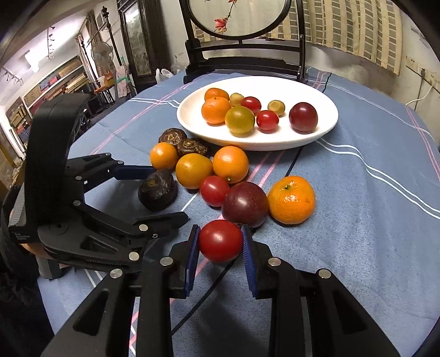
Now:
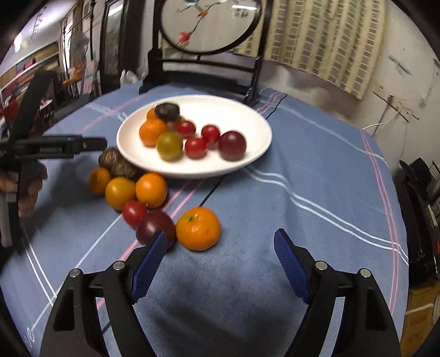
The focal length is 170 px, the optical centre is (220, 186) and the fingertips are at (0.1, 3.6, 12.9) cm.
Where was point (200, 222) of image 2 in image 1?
[297, 189]
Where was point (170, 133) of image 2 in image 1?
[238, 107]
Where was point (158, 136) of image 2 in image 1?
[226, 111]
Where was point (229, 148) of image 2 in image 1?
[302, 120]
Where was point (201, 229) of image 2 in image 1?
[301, 198]
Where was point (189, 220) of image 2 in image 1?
[285, 189]
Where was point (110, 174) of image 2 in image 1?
[176, 153]
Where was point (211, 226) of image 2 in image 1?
[309, 194]
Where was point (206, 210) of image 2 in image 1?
[300, 178]
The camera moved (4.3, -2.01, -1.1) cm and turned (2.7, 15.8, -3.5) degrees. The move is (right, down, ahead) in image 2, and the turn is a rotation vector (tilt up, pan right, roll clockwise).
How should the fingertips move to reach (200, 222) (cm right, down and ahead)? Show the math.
Same point in image 1: (297, 189)
Lens distortion: too large to triangulate
Estimated depth ≈ 14.9 cm
Right of the camera ≈ -1.9 cm
Down from the camera ≈ 3.1 cm
From the fingertips = (right, down, depth) − fingertips = (-1.9, 3.1, 14.9) − (0.1, 3.6, 12.9) = (-2.0, -0.5, 2.0) cm
If I closed now, would that point be between the fingertips? no
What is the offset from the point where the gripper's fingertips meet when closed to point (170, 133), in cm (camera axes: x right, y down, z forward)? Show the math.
Same point in image 1: (238, 107)
Lens distortion: too large to triangulate
Estimated depth ≈ 21.5 cm
Right of the camera ≈ -6.9 cm
Down from the camera ≈ -7.3 cm
From the fingertips = (right, down, depth) − fingertips = (-6.9, -7.3, 21.5) − (0.1, 3.6, 12.9) = (-7.0, -10.9, 8.6) cm
If I closed now, would that point be between the fingertips? no
